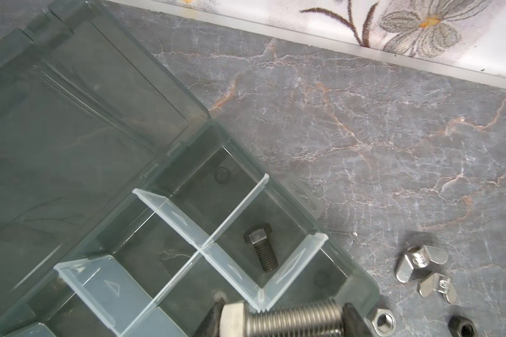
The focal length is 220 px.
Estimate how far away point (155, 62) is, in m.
0.230
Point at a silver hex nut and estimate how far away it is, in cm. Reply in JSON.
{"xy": [383, 323], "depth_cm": 21.9}
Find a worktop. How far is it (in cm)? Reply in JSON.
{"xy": [402, 150], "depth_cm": 24.9}
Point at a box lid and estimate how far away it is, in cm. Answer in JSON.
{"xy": [68, 116], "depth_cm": 21.2}
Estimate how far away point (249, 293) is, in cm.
16.2
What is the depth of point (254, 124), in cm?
23.4
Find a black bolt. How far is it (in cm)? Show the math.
Location: (261, 249)
Edge pixels: (253, 226), (277, 265)
Size in the image = sqrt((277 - 253)^2 + (265 - 226)^2) = 46 px
Real size ≈ 4.3 cm
Depth = focal length * real size / size in the image = 220 * 4.3 / 46 = 20.6 cm
